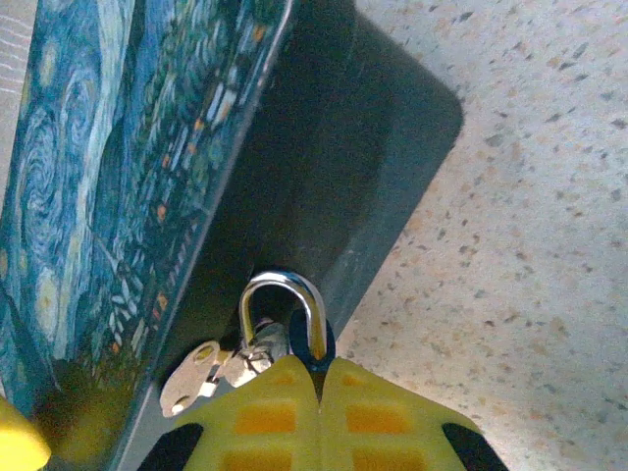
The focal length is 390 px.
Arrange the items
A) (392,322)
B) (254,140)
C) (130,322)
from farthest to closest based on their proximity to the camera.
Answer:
(392,322)
(130,322)
(254,140)

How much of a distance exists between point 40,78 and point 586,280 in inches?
6.81

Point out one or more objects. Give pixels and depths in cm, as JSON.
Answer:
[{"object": "key", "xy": [194, 381], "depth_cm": 9.0}, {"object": "padlock", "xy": [283, 309], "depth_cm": 9.9}, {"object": "table", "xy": [530, 196], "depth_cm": 10.1}, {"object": "tin", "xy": [118, 196], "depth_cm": 8.7}]

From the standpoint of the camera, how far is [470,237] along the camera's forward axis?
11.0 cm

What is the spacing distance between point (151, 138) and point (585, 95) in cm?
10.2

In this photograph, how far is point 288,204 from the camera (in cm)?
7.7

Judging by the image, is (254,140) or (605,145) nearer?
(254,140)

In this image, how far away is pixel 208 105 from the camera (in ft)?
0.21

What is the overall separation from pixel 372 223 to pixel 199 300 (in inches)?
2.02

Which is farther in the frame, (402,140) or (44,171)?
(44,171)

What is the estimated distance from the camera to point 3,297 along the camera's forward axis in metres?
0.16

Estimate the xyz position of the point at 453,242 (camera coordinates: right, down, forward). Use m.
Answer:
(0.041, 0.001, 0.113)

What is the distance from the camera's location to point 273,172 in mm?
69

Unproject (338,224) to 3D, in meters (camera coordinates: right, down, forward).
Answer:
(0.005, -0.004, 0.093)

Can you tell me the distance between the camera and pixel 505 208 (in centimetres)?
10.4

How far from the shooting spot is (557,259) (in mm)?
96

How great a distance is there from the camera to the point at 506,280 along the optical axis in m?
0.10

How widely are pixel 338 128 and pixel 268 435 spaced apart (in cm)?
5.5
